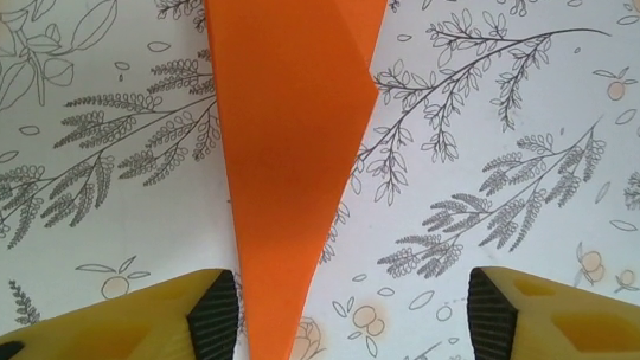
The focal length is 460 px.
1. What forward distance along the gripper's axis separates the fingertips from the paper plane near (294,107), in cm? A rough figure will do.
8 centimetres
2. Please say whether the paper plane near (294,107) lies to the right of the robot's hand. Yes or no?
no
